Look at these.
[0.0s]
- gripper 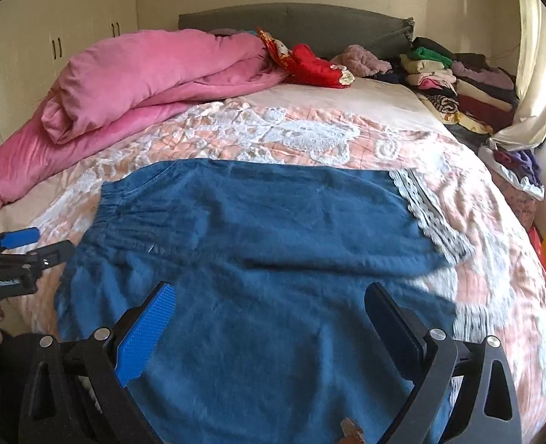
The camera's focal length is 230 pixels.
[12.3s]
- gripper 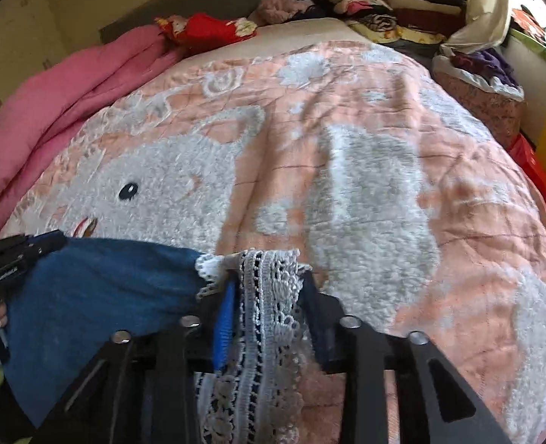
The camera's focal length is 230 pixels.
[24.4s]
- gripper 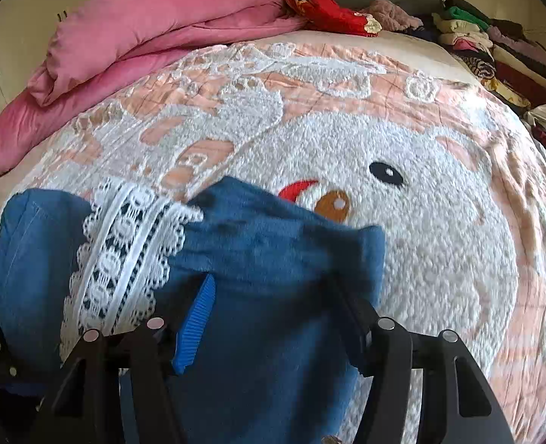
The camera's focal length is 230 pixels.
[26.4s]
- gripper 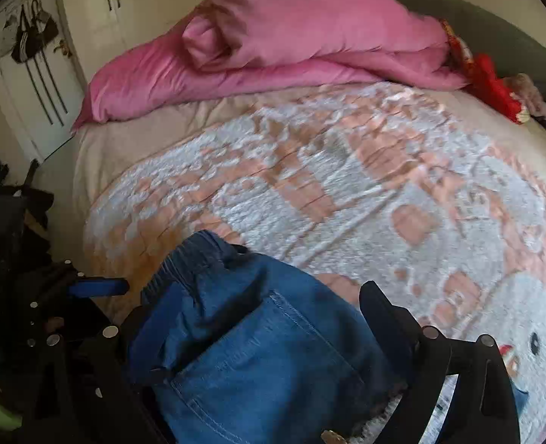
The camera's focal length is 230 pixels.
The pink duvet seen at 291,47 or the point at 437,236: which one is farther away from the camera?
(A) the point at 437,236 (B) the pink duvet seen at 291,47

(B) the pink duvet seen at 291,47

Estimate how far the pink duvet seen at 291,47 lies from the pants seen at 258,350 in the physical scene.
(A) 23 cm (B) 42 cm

(B) 42 cm

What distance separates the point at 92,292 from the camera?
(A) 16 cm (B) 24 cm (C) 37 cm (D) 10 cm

(A) 16 cm

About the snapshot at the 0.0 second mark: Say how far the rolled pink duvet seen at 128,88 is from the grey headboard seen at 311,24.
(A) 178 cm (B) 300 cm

(A) 178 cm

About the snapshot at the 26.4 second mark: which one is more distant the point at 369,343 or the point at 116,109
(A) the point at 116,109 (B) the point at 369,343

(A) the point at 116,109

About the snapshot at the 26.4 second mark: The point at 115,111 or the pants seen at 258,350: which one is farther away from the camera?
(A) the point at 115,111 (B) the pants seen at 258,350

(A) the point at 115,111

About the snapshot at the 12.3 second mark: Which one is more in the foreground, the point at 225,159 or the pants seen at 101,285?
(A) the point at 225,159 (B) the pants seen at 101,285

(B) the pants seen at 101,285

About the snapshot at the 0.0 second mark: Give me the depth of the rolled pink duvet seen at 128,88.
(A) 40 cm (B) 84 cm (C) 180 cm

(A) 40 cm

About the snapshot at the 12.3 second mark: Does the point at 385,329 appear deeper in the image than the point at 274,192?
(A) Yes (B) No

(B) No

